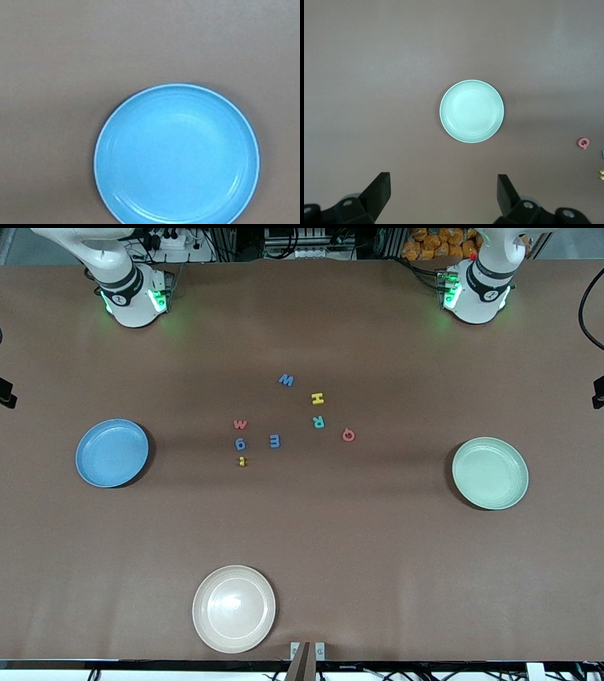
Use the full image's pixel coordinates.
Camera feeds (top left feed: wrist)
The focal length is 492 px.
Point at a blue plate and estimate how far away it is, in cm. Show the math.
Position in the image: (177, 161)
Opposite edges: (94, 163), (260, 163)
Apparent size = 260 - 94 = 166 px
Physical size: about 19.9 cm
Distance = focal length * physical size / apparent size = 492 * 19.9 / 166 = 59.0 cm
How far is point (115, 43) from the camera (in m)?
0.58
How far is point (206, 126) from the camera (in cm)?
59.8
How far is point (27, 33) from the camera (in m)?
0.57
